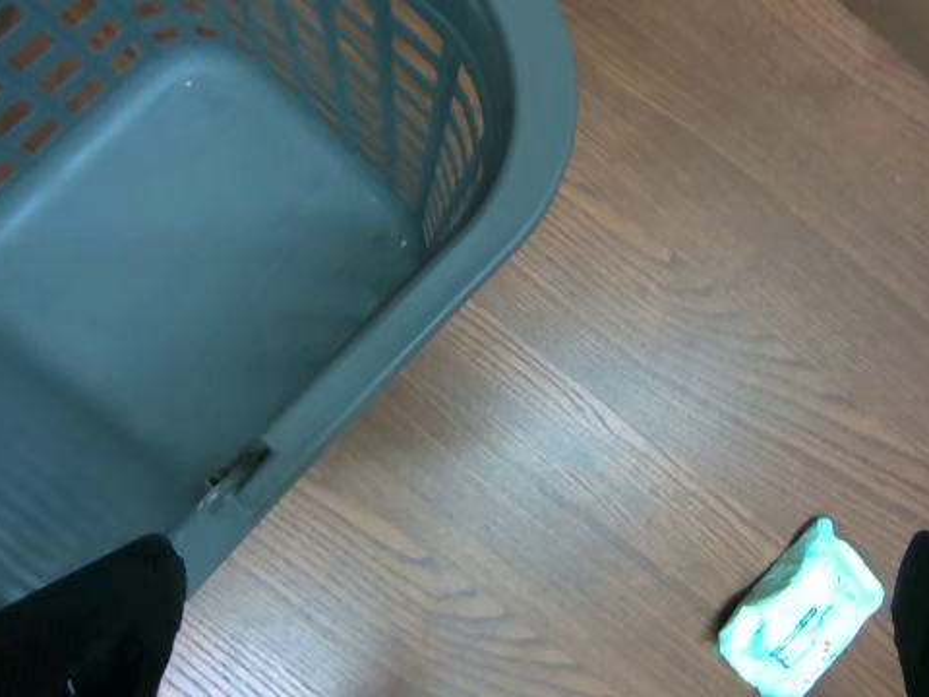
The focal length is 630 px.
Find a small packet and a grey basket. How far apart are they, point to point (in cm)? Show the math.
Small packet: pixel (800, 616), depth ~ 44.8 cm
Grey basket: pixel (225, 182), depth ~ 43.9 cm
Gap across the image ~ 51.2 cm
Depth gap = 44.8 - 43.9 = 0.9 cm
Straight-line distance = sqrt(gap across the image**2 + depth gap**2) = sqrt(51.2**2 + 0.9**2) = 51.2 cm
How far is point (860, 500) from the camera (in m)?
0.485
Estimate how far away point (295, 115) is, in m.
0.444
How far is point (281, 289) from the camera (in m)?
0.440
